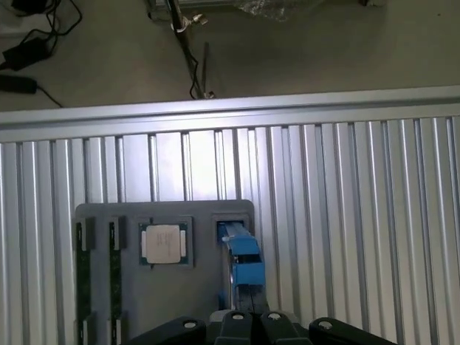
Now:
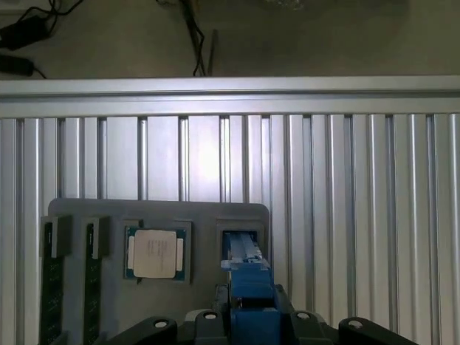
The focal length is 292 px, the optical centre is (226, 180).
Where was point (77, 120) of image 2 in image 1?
[98, 139]
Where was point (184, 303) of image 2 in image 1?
[191, 284]
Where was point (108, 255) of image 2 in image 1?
[126, 247]
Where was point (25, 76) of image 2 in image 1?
[30, 95]
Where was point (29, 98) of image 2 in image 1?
[57, 121]
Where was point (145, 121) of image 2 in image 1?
[153, 137]
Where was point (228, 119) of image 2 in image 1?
[221, 132]
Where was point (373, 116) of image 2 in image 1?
[339, 126]
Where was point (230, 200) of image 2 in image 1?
[225, 199]
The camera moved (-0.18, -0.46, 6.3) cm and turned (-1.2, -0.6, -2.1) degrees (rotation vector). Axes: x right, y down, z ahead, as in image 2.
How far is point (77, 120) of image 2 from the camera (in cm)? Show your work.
Match in image 1: (98, 139)
Lens distortion: small
With the camera's turn undone = (98, 139) rotated by (1.2, 0.6, 2.1) degrees = (103, 128)
Disparity in x = 103 - 77 = 26 px
Pixels from centre = 103 - 226 = -123 px
Depth = (focal length × move right - pixels from centre × move ahead) / disparity = (292 × (-0.18) - (-123) × 6.3) / 26 = (-52.56 - (-774.9)) / 26 = 722.34 / 26 = 27.8 cm
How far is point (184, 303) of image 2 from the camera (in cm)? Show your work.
Match in image 1: (191, 284)
Lens distortion: small
With the camera's turn undone = (191, 284) rotated by (1.2, 0.6, 2.1) degrees = (191, 276)
Disparity in y = 276 - 303 = -27 px
Pixels from centre = 276 - 180 = 96 px
Depth = (focal length × move down - pixels from centre × move ahead) / disparity = (292 × (-0.46) - 96 × 6.3) / (-27) = (-134.32 - 604.8) / (-27) = -739.12 / (-27) = 27.4 cm
